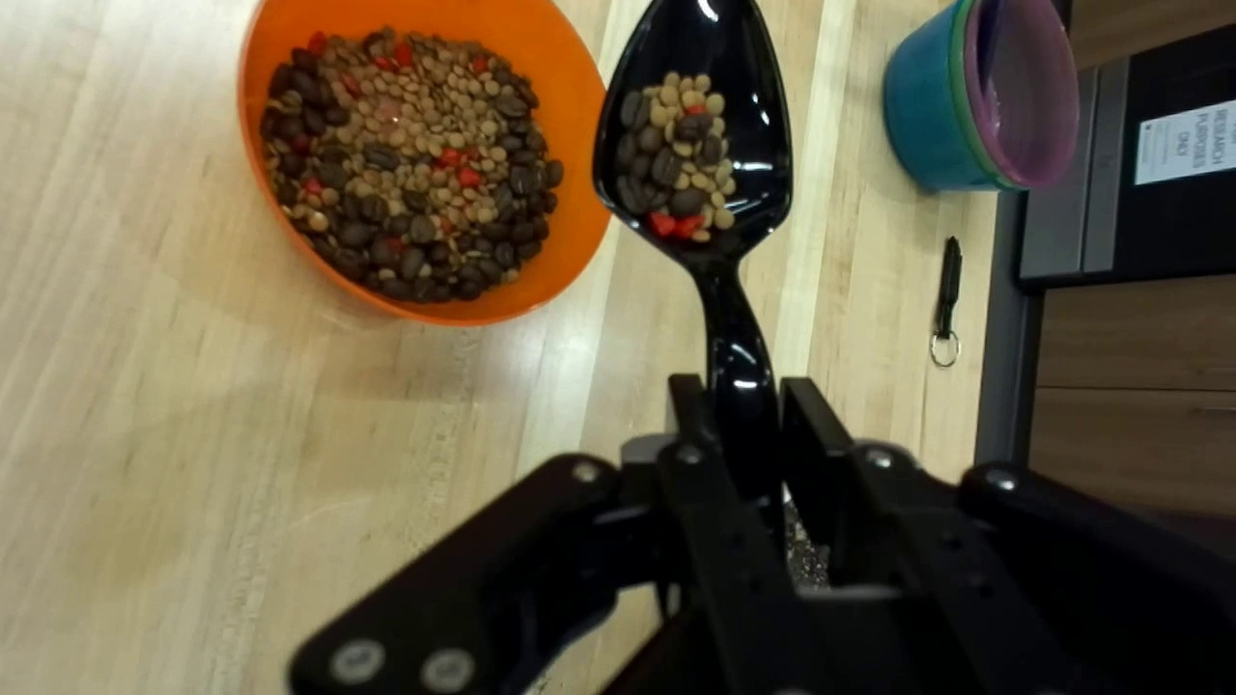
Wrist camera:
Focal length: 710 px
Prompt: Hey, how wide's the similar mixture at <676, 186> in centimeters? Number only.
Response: 2.7

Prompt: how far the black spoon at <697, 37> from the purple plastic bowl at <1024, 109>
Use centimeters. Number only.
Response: 37.9

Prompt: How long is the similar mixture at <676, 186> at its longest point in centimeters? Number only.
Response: 3.9

